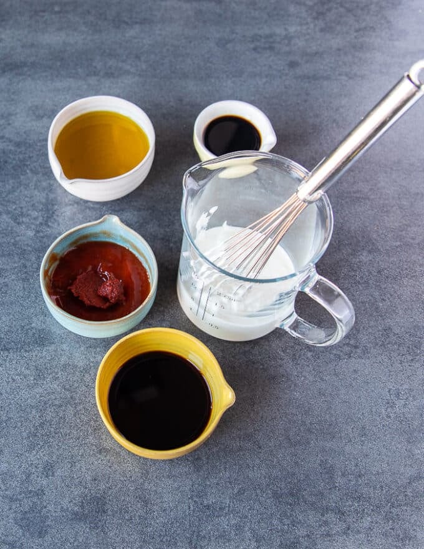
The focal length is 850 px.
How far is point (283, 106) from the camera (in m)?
0.774
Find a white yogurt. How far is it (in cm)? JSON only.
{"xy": [232, 294], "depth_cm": 62.3}
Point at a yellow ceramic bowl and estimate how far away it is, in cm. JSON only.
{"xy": [170, 346], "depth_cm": 63.1}
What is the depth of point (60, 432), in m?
0.625
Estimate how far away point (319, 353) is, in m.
0.671
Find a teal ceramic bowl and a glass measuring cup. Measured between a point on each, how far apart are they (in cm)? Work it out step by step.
Teal ceramic bowl: at (112, 235), depth ≈ 66.2 cm
Glass measuring cup: at (284, 271), depth ≈ 64.4 cm
Difference in the image plane ≈ 13.5 cm
Depth difference = 66.2 − 64.4 = 1.8 cm
Total distance = √(difference in the image plane² + depth difference²) = √(13.5² + 1.8²) = 13.6 cm
